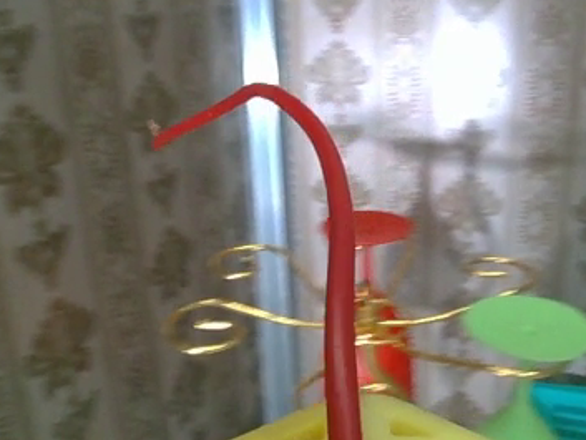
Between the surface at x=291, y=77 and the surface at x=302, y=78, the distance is 0.013 m.
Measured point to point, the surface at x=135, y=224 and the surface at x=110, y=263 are 0.041 m apart.
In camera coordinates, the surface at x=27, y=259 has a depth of 0.433 m.
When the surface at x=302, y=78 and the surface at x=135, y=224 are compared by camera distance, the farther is the surface at x=302, y=78.
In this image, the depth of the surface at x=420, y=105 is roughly 0.660 m.
